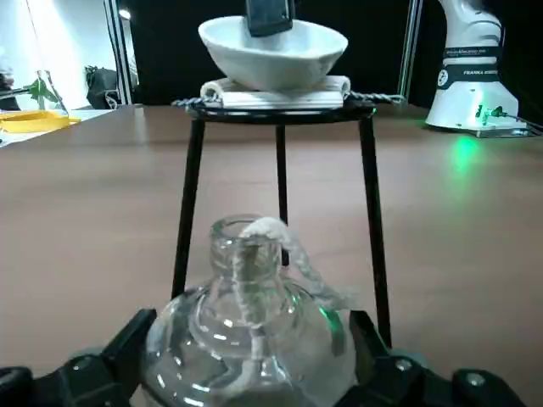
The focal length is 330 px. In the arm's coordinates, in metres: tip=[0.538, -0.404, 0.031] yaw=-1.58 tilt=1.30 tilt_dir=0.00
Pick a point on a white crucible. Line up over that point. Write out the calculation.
White crucible: at (271, 55)
Spot straight below the gripper: (255, 314)
Error right in the image ≈ 0.011 m
Error up in the image ≈ 0.008 m
Image right, in the arm's axes = (cos(yaw), sin(yaw)) = (cos(-1.58), sin(-1.58)) = (-0.009, -1.000)
Image up, in the arm's axes = (-sin(yaw), cos(yaw)) = (1.000, -0.009)
Move = error right · image right + error up · image up = 0.011 · (-0.009, -1.000) + 0.008 · (1.000, -0.009) = (0.008, -0.011) m
New position = tip + move = (0.538, -0.404) + (0.008, -0.011) = (0.546, -0.415) m
Distance to move = √(0.008² + (-0.011)²) = 0.014 m
Lined up to begin with (within 0.02 m)? 0.014 < 0.02, so yes
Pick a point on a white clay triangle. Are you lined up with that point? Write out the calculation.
White clay triangle: at (276, 95)
Spot straight below the gripper: (255, 314)
Error right in the image ≈ 0.012 m
Error up in the image ≈ 0.011 m
Image right, in the arm's axes = (cos(yaw), sin(yaw)) = (cos(-1.58), sin(-1.58)) = (-0.009, -1.000)
Image up, in the arm's axes = (-sin(yaw), cos(yaw)) = (1.000, -0.009)
Move = error right · image right + error up · image up = 0.012 · (-0.009, -1.000) + 0.011 · (1.000, -0.009) = (0.011, -0.012) m
New position = tip + move = (0.538, -0.404) + (0.011, -0.012) = (0.549, -0.416) m
Distance to move = √(0.011² + (-0.012)²) = 0.016 m
Lined up (within 0.02 m)? 0.016 < 0.02, so yes
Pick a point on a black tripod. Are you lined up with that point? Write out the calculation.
Black tripod: at (188, 204)
Spot straight below the gripper: (255, 314)
Error right in the image ≈ -0.027 m
Error up in the image ≈ 0.010 m
Image right, in the arm's axes = (cos(yaw), sin(yaw)) = (cos(-1.58), sin(-1.58)) = (-0.009, -1.000)
Image up, in the arm's axes = (-sin(yaw), cos(yaw)) = (1.000, -0.009)
Move = error right · image right + error up · image up = -0.027 · (-0.009, -1.000) + 0.010 · (1.000, -0.009) = (0.010, 0.027) m
New position = tip + move = (0.538, -0.404) + (0.010, 0.027) = (0.548, -0.377) m
Distance to move = √(0.010² + 0.027²) = 0.029 m
Lined up (within 0.02 m)? 0.029 ≥ 0.02, so no
